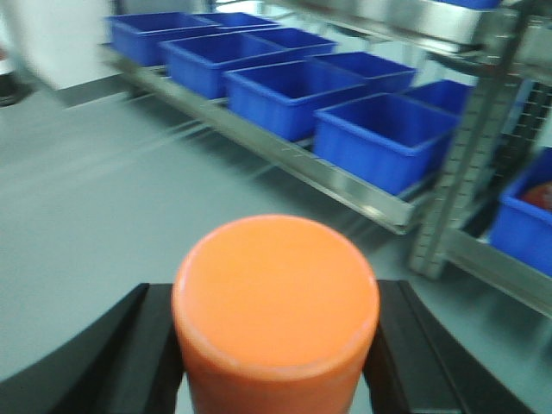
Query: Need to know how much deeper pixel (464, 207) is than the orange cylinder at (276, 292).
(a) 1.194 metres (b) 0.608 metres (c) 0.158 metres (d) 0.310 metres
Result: a
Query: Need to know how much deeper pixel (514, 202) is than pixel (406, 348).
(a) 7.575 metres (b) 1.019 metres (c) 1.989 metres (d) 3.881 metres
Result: b
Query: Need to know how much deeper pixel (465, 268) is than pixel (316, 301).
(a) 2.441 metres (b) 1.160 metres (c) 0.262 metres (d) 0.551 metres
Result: b
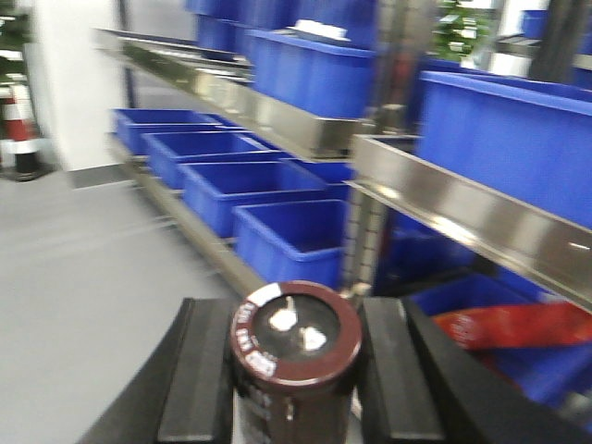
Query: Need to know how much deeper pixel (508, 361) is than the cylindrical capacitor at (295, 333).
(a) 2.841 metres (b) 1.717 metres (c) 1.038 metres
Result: c
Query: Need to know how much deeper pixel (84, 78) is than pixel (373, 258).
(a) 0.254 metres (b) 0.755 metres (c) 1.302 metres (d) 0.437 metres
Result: c
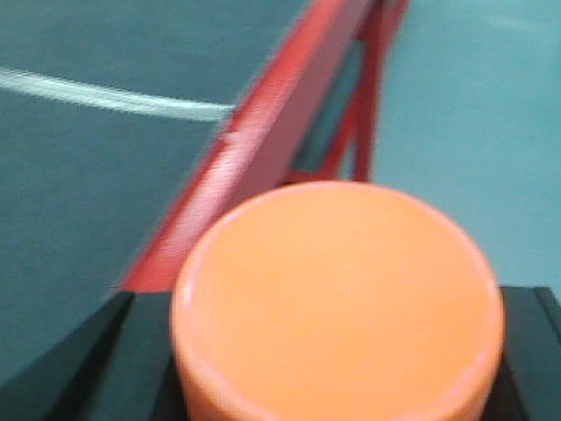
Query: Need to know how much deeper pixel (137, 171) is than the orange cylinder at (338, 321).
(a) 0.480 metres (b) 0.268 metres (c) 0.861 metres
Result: a
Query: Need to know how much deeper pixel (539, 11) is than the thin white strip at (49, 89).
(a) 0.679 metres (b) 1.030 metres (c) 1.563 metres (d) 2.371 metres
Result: c
